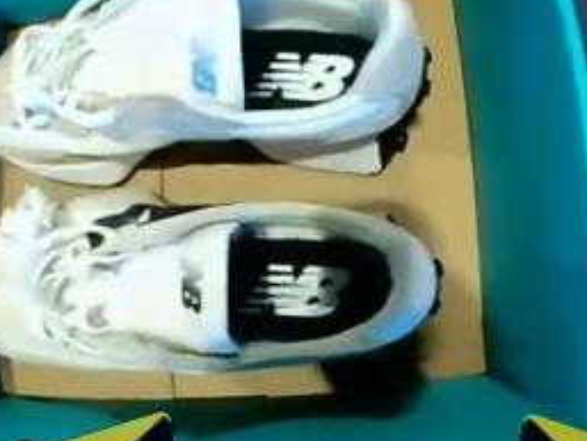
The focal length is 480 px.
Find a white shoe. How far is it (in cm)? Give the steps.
Pixel: (122, 279)
Edges: (194, 370), (200, 205)
Span in pixels = √((200 - 194)² + (370 - 205)²) = 165 px
Actual span ≈ 7.2 cm
Depth = focal length × actual span / span in pixels = 480 × 7.2 / 165 = 20.9 cm
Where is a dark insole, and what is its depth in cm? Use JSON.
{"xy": [300, 291], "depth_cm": 25.5}
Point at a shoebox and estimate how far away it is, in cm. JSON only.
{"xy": [496, 179], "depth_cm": 28.1}
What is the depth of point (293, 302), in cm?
25.4
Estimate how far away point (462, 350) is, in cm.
31.3
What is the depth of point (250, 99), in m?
0.264
